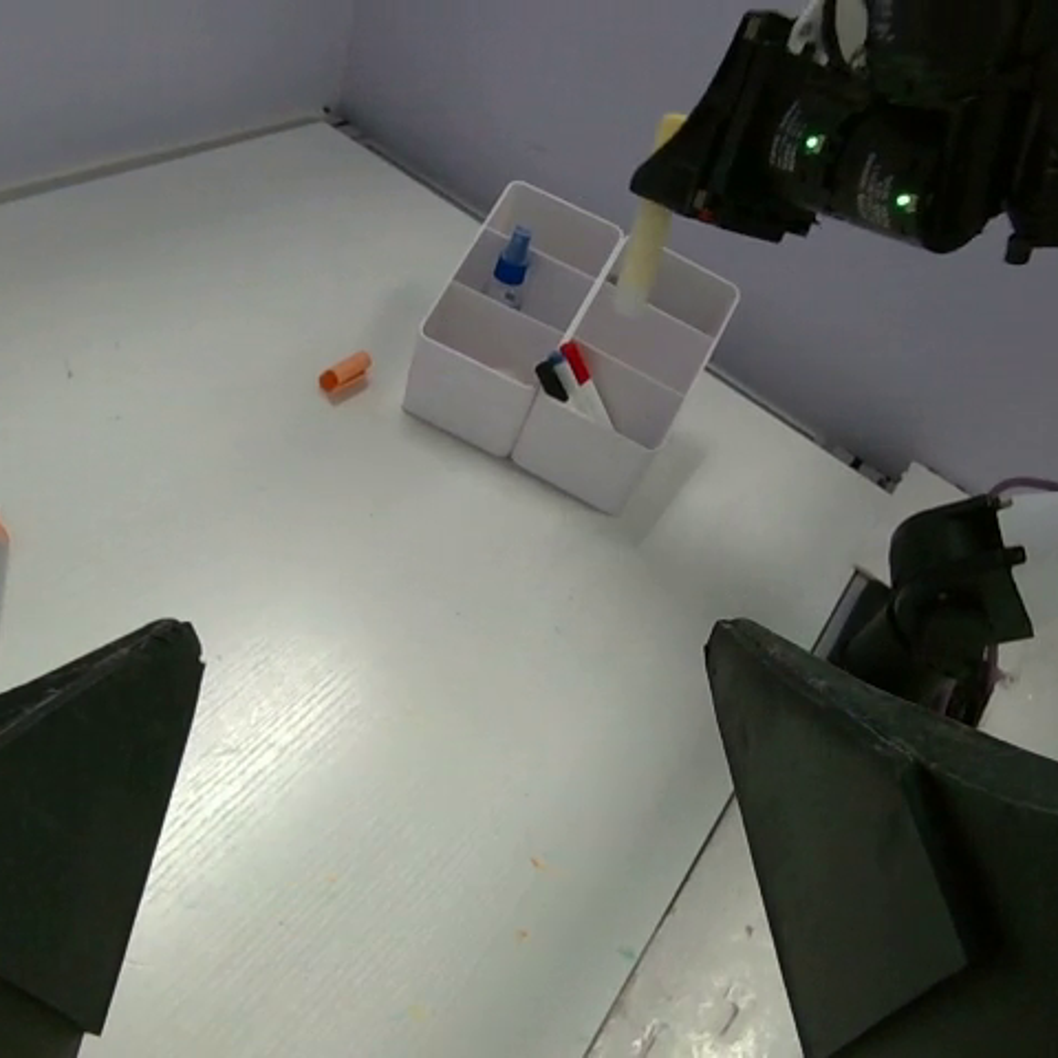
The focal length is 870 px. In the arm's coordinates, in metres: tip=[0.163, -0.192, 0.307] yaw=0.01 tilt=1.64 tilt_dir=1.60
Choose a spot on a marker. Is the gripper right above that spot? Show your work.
Marker: at (649, 241)
Spot straight below the gripper: (281, 1048)
Error right in the image ~ 0.143 m
Error up in the image ~ 0.405 m
Image right, in the arm's axes = (cos(yaw), sin(yaw)) = (cos(0.01), sin(0.01)) = (1.000, 0.010)
Image up, in the arm's axes = (-sin(yaw), cos(yaw)) = (-0.010, 1.000)
Move = error right * image right + error up * image up = 0.143 * (1.000, 0.010) + 0.405 * (-0.010, 1.000) = (0.139, 0.406) m
Target = tip + move = (0.163, -0.192) + (0.139, 0.406) = (0.302, 0.214) m
Distance to move = sqrt(0.139**2 + 0.406**2) = 0.429 m
Lined up (within 0.02 m)? 0.429 >= 0.02, so no
